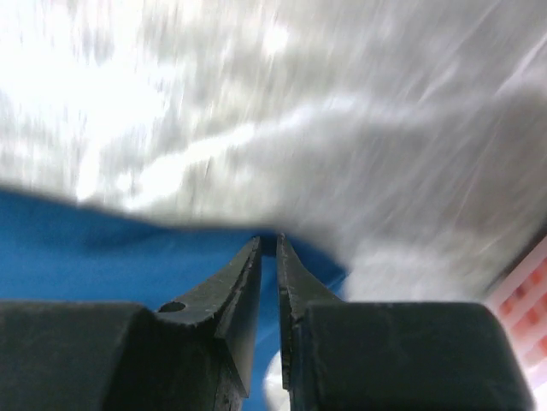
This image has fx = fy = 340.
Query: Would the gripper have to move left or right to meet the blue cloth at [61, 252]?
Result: left
